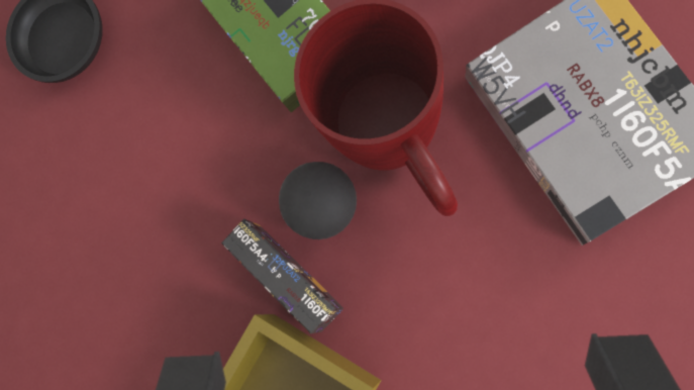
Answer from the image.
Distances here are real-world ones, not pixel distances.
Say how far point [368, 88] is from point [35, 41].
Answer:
22 cm
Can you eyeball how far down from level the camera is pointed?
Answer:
76 degrees
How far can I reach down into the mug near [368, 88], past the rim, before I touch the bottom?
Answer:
8 cm
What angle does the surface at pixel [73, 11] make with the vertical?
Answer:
90 degrees
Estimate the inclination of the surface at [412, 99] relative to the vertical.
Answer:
90 degrees
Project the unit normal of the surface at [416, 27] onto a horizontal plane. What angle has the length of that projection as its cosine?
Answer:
1 degree
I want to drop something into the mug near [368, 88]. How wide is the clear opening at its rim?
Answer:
7 cm
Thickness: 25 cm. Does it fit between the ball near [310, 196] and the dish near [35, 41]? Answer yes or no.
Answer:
No
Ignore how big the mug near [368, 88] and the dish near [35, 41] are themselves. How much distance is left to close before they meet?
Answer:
16 cm
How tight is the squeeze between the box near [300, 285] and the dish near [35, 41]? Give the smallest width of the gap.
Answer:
15 cm
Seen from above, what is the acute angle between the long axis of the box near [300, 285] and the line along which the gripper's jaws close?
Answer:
47 degrees
